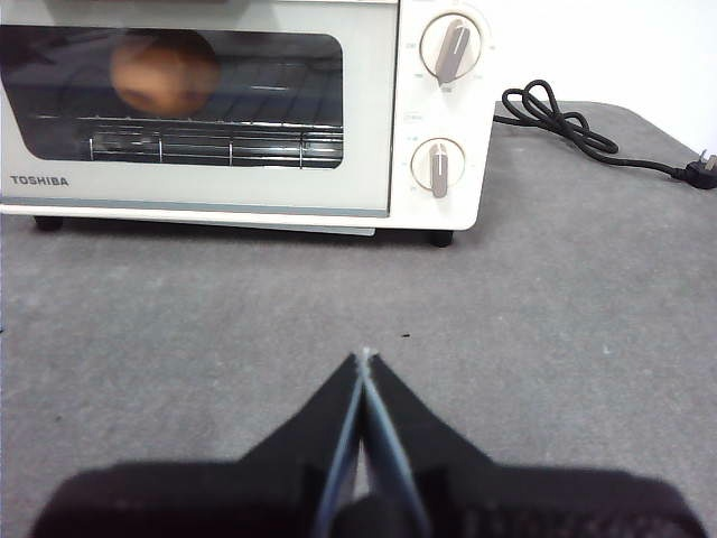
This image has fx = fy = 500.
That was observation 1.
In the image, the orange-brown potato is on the left.
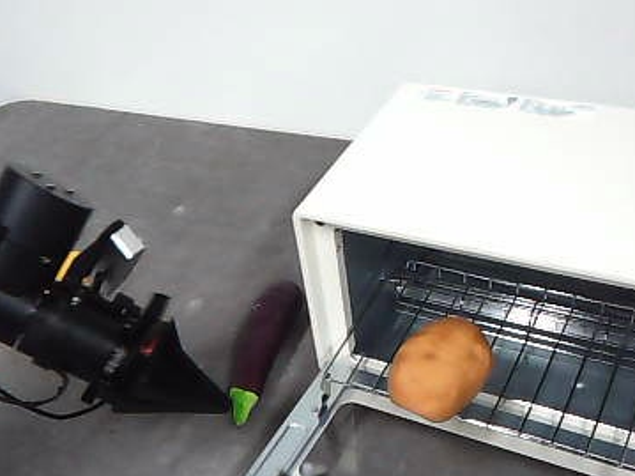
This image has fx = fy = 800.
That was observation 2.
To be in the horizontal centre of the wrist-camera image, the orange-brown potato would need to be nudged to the left.
